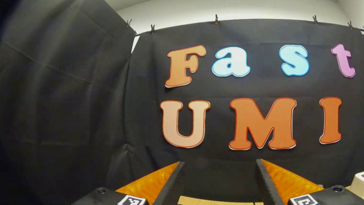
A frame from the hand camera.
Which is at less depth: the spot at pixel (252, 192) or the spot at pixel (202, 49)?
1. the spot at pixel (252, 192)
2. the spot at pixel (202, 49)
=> 1. the spot at pixel (252, 192)
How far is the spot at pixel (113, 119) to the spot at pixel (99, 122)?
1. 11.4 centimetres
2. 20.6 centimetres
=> 1. 11.4 centimetres
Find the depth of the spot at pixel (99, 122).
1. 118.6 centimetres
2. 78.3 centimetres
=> 2. 78.3 centimetres
